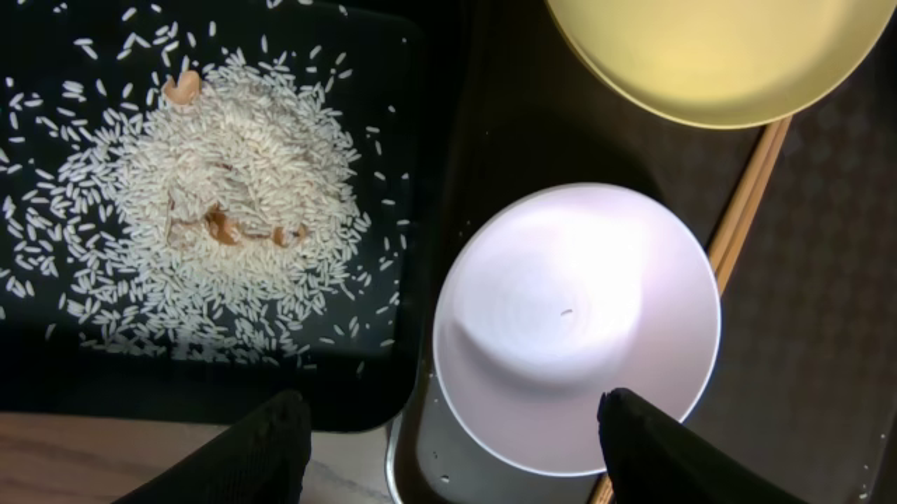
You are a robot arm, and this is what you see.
1. Before grasping the round white bowl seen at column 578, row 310, should you move the gripper right? (Y/N)
Y
2. How far are the gripper fingertips from the black tray seen at column 60, row 378? Roughly is fine.
roughly 0.19 m
3. Determine if the end effector, advanced 0.07 m along its pointing direction, would still be short of the round white bowl. (Y/N)
Y
